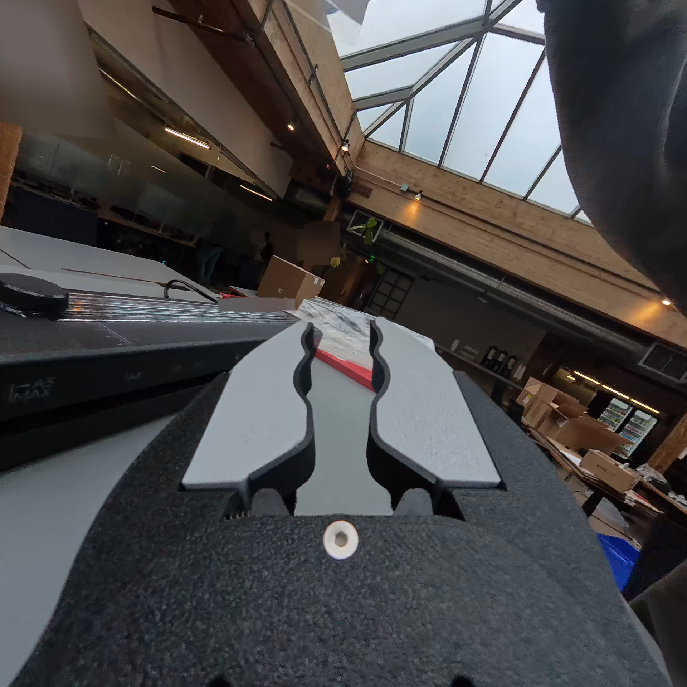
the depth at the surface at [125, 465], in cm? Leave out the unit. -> 17.6
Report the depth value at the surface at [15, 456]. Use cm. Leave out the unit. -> 13.9
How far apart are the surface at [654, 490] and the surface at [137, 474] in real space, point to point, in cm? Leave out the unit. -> 609.1
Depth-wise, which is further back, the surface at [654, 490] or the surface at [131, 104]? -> surface at [654, 490]
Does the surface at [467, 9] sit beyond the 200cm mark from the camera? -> yes
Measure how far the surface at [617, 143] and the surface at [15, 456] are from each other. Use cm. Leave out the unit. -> 47.5
